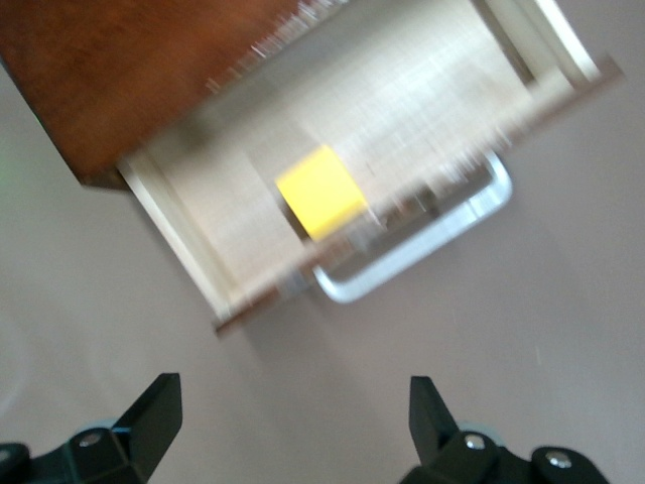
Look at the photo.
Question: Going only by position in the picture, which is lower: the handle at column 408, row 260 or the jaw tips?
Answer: the jaw tips

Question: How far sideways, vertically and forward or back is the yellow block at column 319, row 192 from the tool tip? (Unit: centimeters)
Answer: right 0.8 cm, then up 8.3 cm, then forward 13.2 cm

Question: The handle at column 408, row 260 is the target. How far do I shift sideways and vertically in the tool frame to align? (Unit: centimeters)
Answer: right 7.7 cm, then up 3.0 cm

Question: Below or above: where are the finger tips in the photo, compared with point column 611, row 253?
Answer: below

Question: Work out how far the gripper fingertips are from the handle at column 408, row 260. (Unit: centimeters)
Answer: 16.3 cm

